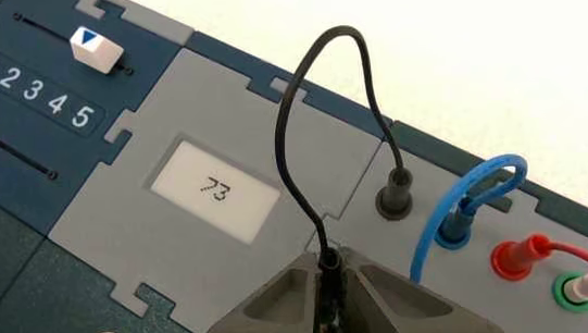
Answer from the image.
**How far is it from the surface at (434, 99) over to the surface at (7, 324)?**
Looks like 24.7 cm.

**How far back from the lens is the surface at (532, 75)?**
28.4 cm or so.

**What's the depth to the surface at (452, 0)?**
Approximately 30.9 cm.

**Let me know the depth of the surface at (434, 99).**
Roughly 28.6 cm.

